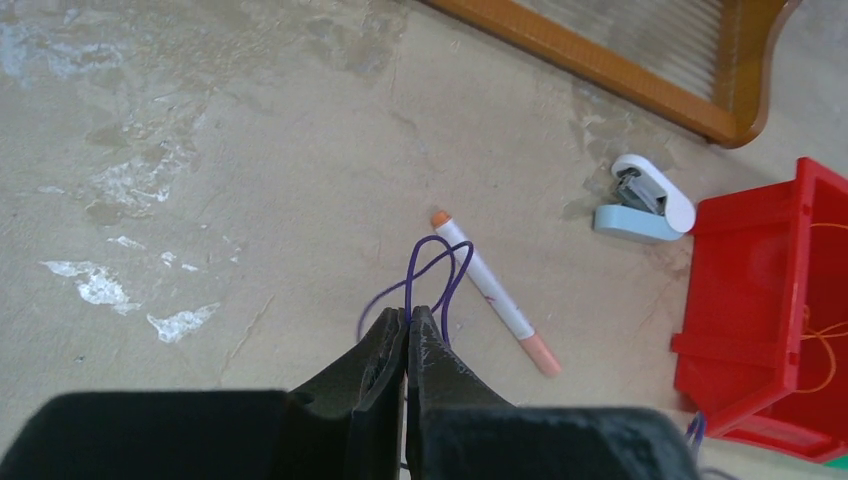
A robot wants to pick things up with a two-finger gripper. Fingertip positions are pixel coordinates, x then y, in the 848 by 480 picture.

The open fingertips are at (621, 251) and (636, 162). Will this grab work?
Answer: Yes

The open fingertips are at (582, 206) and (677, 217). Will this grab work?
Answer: No

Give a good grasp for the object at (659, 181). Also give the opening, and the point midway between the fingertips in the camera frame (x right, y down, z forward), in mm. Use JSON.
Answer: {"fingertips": [[620, 144], [637, 260]], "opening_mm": 83, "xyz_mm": [140, -30, 302]}

